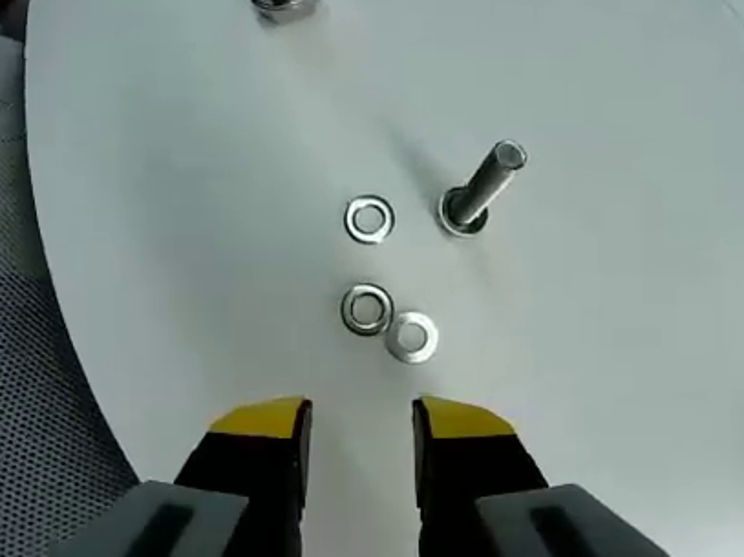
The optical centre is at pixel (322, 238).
- How is the washer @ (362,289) positioned relative to the camera? Give its x, y, z in millimetres, where the axes are x right, y forward, z up.
= [7, 145, -22]
